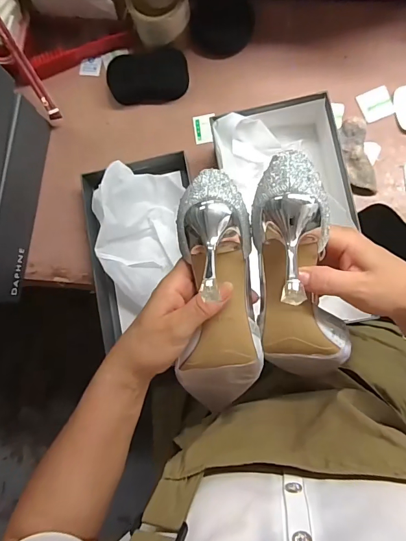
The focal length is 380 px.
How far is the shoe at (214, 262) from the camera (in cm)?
32.0
